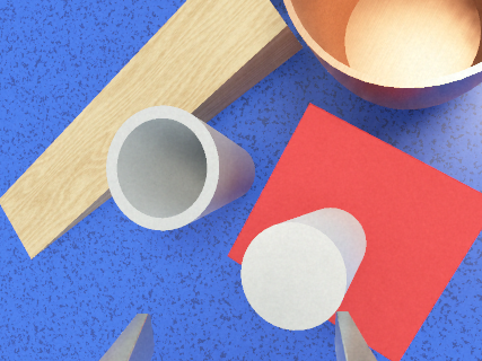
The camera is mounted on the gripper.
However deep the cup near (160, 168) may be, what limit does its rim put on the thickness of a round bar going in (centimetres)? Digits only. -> 3.9
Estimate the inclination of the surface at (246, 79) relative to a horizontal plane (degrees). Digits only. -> 90
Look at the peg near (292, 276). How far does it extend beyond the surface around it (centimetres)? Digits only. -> 6.6
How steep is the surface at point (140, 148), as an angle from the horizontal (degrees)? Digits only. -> 83
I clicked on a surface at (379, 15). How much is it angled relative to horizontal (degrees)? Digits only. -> 0
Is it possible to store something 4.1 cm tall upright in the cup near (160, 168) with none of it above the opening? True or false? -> True.
